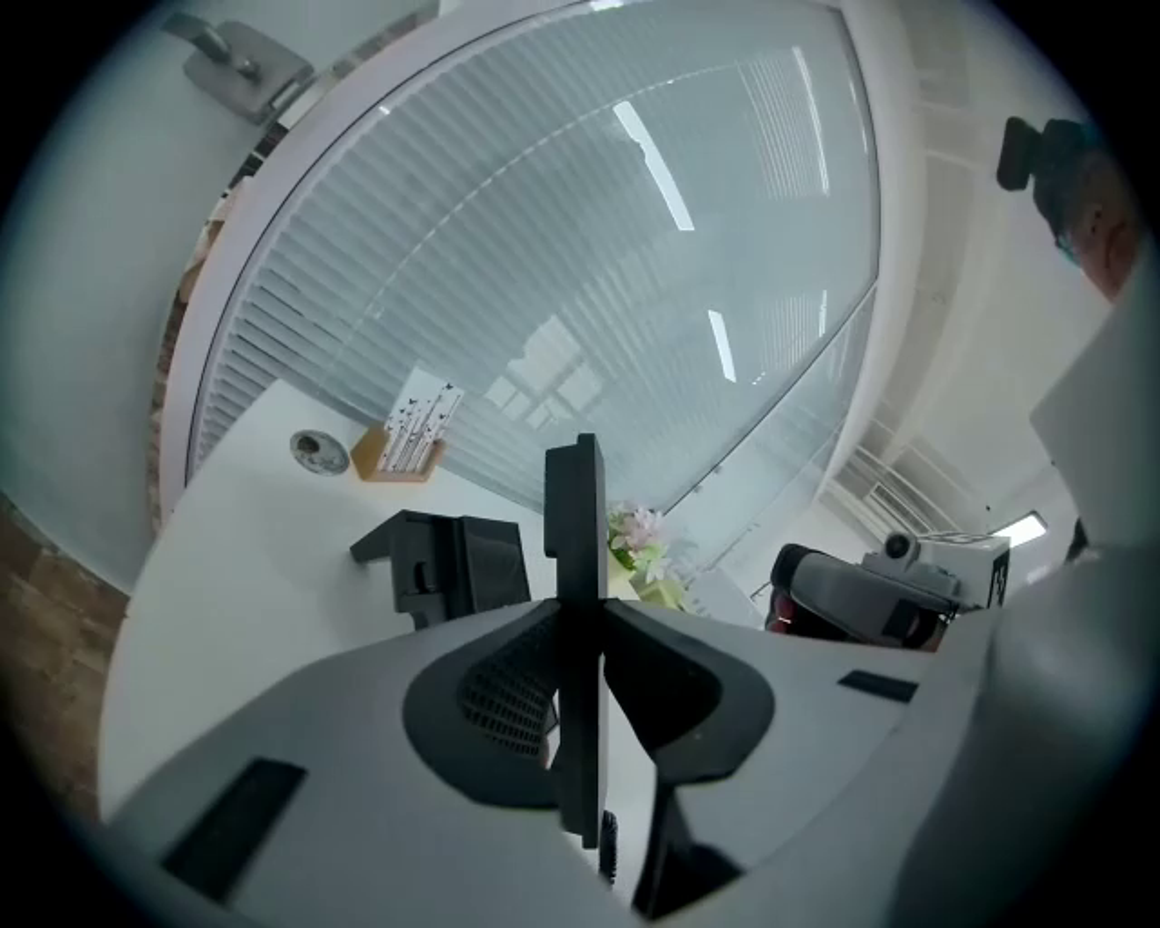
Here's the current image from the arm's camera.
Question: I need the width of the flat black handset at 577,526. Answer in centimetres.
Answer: 3

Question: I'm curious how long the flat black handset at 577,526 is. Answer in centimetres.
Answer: 7

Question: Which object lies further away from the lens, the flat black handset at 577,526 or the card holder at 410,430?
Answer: card holder

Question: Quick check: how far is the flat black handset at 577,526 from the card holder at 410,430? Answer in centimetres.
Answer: 27

